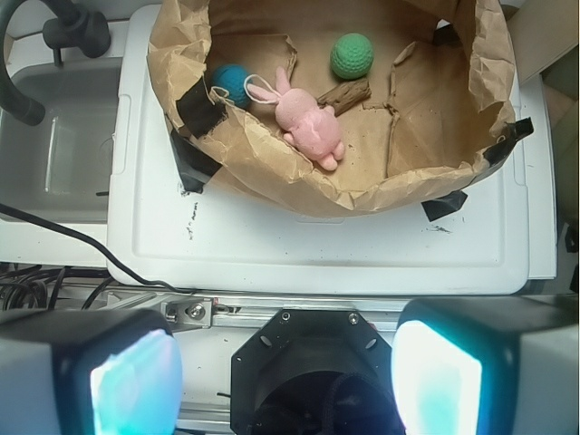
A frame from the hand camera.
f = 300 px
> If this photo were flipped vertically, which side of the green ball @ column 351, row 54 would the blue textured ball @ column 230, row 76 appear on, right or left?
left
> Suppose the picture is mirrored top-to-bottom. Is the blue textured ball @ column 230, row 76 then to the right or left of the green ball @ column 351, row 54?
left
